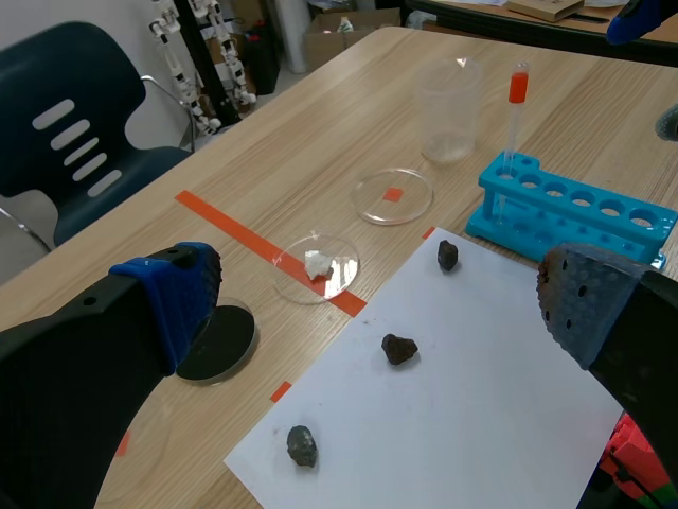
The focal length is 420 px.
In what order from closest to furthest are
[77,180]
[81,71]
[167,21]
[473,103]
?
[473,103], [81,71], [77,180], [167,21]

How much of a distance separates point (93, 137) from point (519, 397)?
118.5cm

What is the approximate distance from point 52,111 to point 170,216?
722mm

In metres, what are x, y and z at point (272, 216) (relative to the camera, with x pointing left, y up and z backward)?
(0.083, 0.054, -0.496)

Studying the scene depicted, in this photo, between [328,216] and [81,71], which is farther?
[81,71]

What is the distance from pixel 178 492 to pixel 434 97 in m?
0.433

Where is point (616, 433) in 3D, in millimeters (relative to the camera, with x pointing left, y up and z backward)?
(-186, -116, -280)

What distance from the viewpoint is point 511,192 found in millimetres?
356

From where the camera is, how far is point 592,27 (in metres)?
0.756

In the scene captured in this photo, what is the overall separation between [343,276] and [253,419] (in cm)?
15.7

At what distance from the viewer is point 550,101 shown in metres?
0.551

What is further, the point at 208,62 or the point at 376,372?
the point at 208,62

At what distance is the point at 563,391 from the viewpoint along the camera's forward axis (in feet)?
1.014

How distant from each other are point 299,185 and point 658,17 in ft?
1.218

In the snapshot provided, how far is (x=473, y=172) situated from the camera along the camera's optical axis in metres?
0.486

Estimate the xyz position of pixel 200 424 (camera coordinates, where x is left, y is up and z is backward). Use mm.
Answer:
(117, -134, -341)

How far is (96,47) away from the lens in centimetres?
103.1

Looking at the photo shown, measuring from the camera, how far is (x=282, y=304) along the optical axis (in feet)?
1.339

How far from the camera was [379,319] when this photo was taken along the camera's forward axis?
37.8 cm

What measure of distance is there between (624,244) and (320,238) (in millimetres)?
289

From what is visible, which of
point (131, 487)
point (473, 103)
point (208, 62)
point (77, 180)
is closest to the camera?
point (131, 487)

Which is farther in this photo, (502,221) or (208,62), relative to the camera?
(208,62)

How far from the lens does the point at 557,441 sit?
0.288 m
